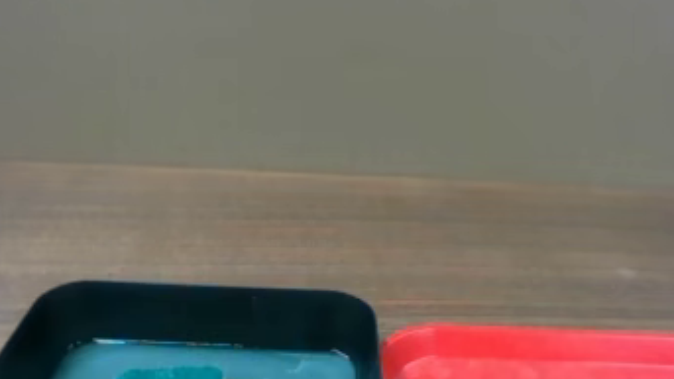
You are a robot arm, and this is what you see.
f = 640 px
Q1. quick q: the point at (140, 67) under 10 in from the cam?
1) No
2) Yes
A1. 1) No

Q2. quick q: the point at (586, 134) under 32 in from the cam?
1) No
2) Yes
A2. 2) Yes

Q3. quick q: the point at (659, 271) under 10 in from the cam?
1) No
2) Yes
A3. 1) No

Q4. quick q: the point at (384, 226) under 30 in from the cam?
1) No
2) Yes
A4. 2) Yes

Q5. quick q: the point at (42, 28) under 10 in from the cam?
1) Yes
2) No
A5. 2) No

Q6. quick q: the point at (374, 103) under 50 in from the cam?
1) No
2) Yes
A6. 2) Yes

